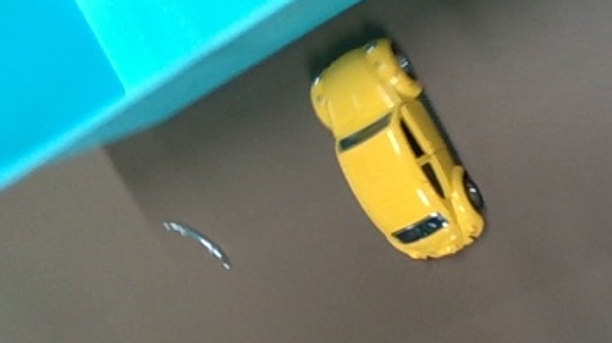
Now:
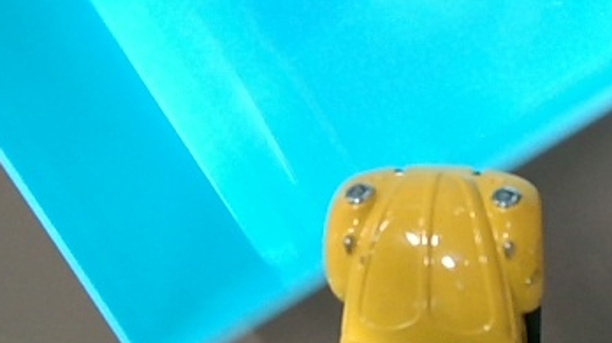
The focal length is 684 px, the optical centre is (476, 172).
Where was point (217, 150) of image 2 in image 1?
out of view
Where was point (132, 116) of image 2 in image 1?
out of view
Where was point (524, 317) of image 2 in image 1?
moved
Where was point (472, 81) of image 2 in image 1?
out of view
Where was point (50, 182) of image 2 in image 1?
out of view
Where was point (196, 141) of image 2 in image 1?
out of view
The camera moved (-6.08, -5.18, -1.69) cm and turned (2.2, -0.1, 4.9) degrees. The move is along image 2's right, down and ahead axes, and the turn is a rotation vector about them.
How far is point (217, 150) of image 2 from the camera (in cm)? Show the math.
In image 1: out of view, so can't triangulate
Estimated depth: about 38.1 cm
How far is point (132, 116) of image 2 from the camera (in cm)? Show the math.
In image 1: out of view, so can't triangulate
Estimated depth: about 36.3 cm
